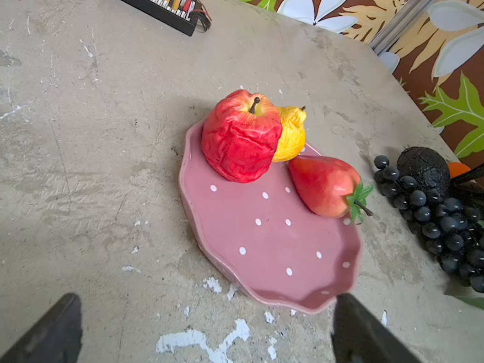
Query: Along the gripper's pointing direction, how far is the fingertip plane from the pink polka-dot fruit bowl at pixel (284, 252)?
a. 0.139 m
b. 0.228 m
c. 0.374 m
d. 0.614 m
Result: a
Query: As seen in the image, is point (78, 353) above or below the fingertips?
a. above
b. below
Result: b
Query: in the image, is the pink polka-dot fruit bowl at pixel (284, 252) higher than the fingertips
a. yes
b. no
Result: a
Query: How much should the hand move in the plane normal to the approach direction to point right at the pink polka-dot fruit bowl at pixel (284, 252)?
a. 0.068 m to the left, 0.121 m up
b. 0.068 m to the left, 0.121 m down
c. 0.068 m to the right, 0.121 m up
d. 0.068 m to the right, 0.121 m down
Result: d
